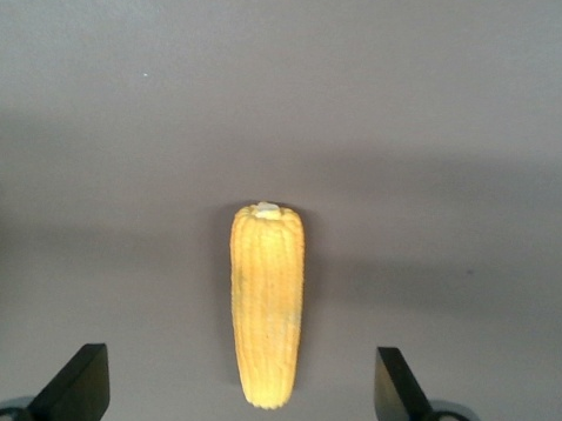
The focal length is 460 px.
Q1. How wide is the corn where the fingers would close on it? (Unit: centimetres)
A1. 4.9

